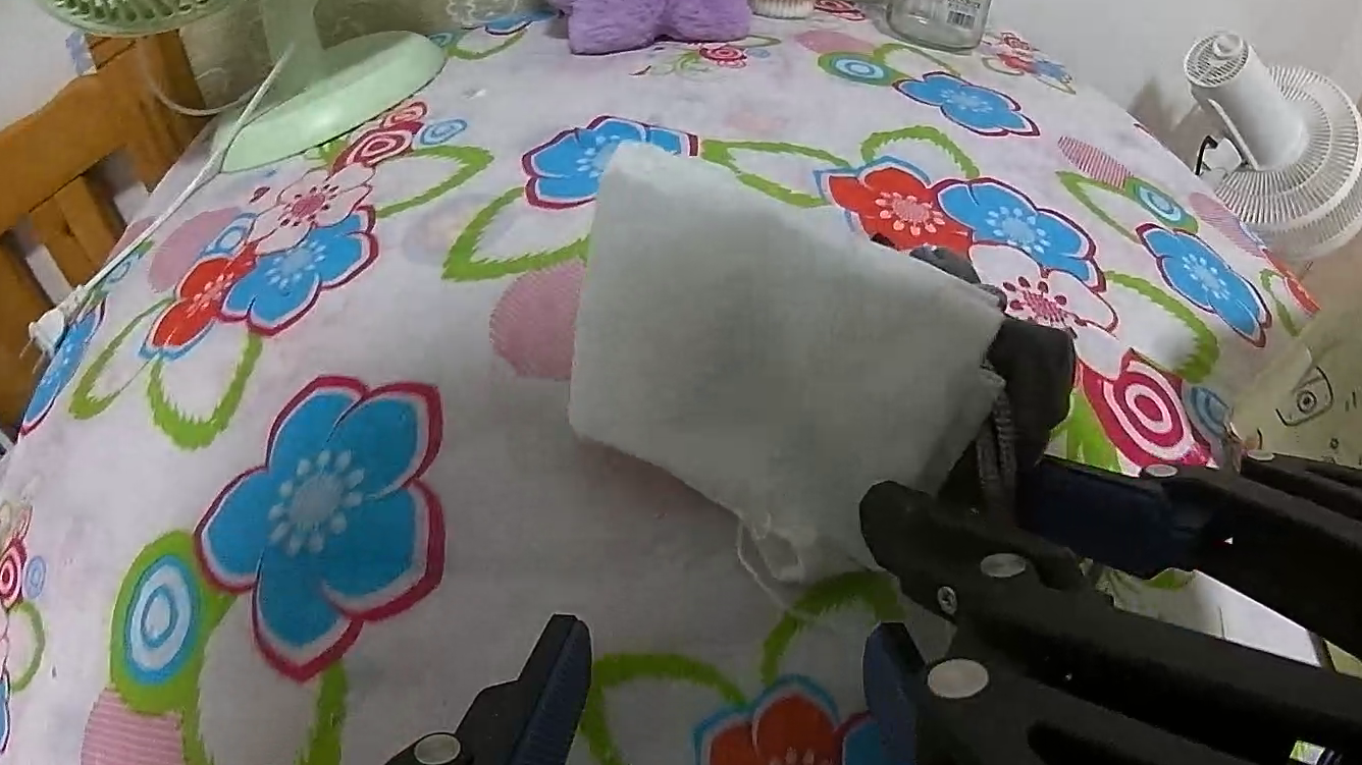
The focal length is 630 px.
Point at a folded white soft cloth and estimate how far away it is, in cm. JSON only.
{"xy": [770, 326], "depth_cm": 11.9}
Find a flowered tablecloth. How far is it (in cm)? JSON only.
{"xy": [361, 265], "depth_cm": 20.0}
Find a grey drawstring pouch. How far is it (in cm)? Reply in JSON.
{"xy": [1035, 367], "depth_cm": 11.3}
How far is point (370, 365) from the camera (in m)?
0.173
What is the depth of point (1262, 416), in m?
0.142
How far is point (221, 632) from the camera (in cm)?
12.2
